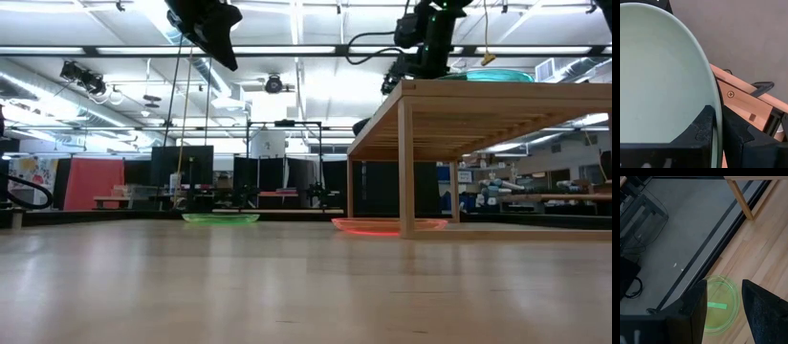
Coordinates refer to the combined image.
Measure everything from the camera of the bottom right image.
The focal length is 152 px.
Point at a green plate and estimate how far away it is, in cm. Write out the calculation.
Pixel: (719, 302)
Edge pixels: (721, 333), (722, 275)
Span in pixels = √((722 − 721)² + (333 − 275)²) = 58 px
True span ≈ 14.8 cm
Distance from the camera = focal length × true span ÷ span in pixels = 152 × 14.8 ÷ 58 = 38.8 cm
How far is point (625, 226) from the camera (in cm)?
268.4
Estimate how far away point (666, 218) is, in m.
2.745
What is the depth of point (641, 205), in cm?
254.6
